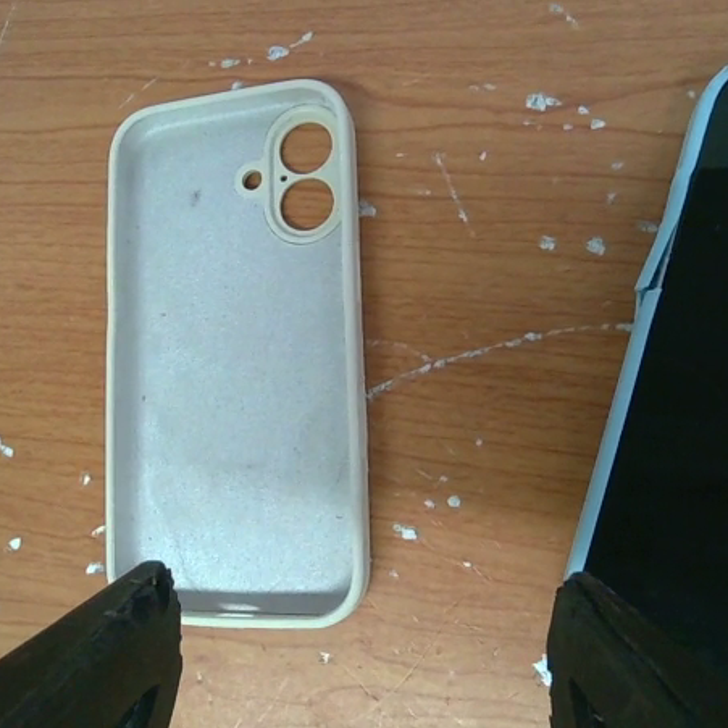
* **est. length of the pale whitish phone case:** 5.9 in.
